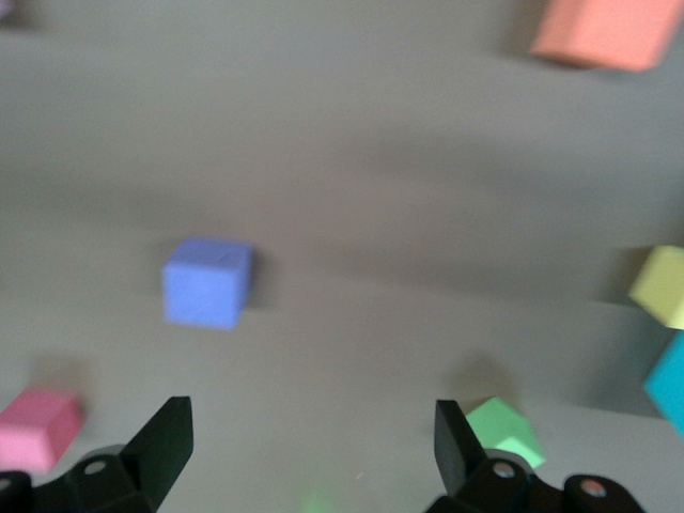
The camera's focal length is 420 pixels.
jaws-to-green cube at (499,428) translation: Right by 7 inches, down by 6 inches, forward by 11 inches
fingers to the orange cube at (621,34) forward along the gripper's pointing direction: 5 inches
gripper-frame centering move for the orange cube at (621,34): Right by 8 inches, up by 8 inches
